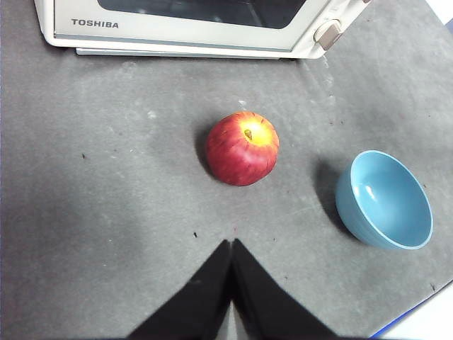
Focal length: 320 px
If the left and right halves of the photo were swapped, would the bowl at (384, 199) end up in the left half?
yes
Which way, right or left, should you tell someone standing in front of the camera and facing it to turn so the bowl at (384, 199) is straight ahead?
left
